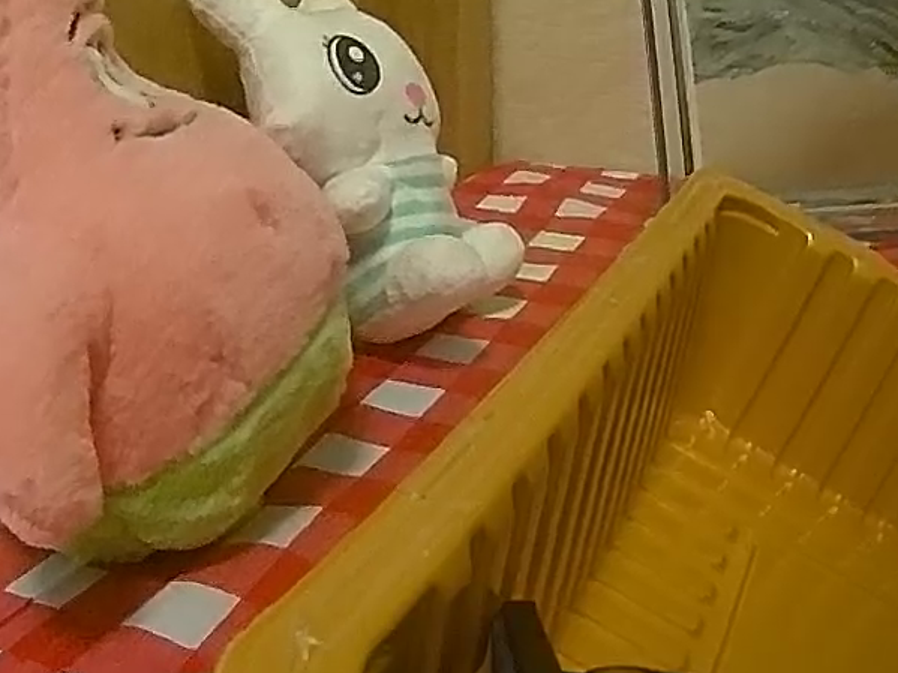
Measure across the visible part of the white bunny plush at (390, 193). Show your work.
Real span ~ 15.6 cm
Endpoints: (296, 4), (451, 313)
Span in the image = sqrt((451 - 296)**2 + (313 - 4)**2) = 346 px
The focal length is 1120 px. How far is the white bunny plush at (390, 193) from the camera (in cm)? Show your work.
Depth = focal length * real span / span in the image = 1120 * 15.6 / 346 = 50.5 cm
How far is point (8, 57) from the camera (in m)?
0.320
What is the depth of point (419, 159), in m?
0.508
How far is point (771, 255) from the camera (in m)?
0.315
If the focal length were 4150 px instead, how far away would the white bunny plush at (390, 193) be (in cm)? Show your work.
Depth = focal length * real span / span in the image = 4150 * 15.6 / 346 = 187.1 cm
